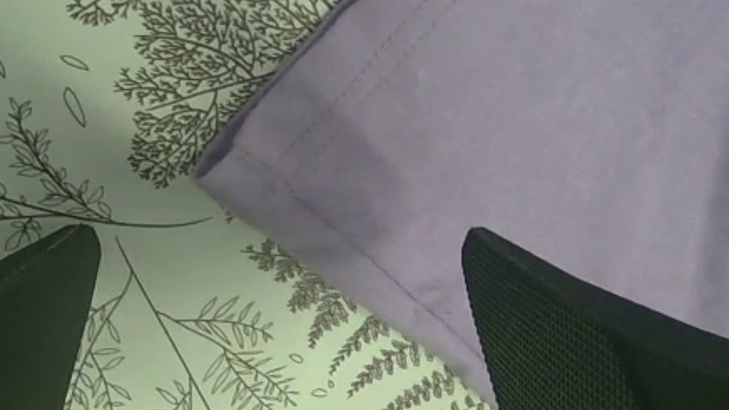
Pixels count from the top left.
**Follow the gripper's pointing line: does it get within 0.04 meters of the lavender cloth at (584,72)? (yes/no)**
No.

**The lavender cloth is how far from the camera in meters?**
0.173 meters.

